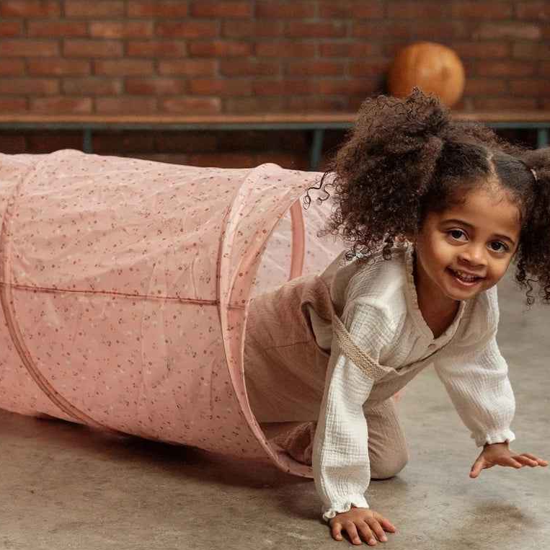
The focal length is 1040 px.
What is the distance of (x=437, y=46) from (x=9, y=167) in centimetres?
297

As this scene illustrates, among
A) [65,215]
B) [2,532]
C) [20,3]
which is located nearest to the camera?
[2,532]

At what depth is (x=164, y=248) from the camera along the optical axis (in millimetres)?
1740

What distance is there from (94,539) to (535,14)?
3883mm

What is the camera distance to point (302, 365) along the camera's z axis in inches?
71.7

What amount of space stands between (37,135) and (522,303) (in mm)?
2422

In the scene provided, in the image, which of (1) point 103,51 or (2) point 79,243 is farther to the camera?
(1) point 103,51

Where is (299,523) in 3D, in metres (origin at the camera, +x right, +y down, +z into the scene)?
(0.04, 0.39, 1.63)

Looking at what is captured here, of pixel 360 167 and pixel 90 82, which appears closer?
pixel 360 167

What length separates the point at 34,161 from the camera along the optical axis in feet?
6.60

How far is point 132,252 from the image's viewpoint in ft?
5.78

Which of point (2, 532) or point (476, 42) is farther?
point (476, 42)

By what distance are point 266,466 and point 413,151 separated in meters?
0.67

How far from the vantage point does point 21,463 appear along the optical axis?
1.86 meters

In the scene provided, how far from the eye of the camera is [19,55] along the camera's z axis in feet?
14.9

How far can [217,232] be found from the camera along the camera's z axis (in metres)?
1.70

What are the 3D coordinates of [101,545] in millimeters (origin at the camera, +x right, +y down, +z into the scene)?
(-258, 401, 1533)

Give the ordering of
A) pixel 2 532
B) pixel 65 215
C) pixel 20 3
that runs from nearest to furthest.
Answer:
pixel 2 532 → pixel 65 215 → pixel 20 3

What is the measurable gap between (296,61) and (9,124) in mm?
1307

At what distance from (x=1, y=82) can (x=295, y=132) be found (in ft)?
4.41

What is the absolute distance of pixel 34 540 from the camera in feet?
5.06

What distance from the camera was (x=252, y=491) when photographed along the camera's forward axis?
1764 mm

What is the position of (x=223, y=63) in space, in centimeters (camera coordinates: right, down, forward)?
(-23, -95, 465)
